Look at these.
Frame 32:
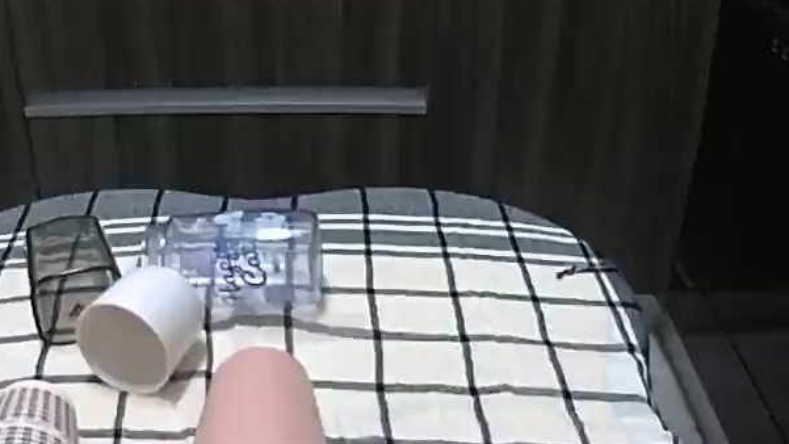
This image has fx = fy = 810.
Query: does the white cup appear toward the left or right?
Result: Left
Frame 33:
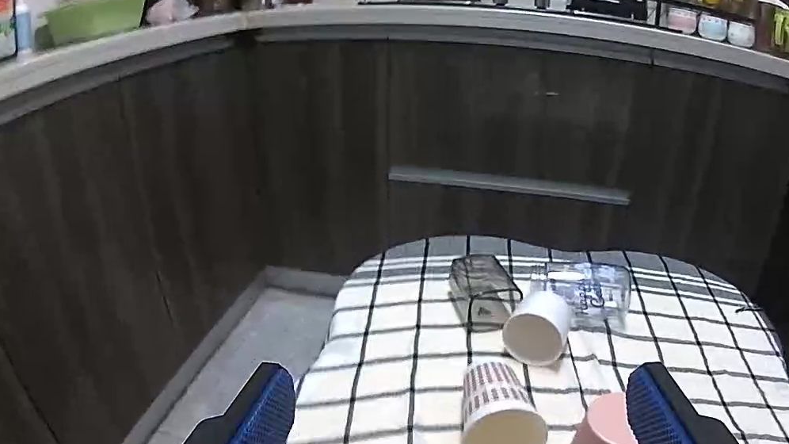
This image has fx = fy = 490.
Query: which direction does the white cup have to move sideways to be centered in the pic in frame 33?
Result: Left
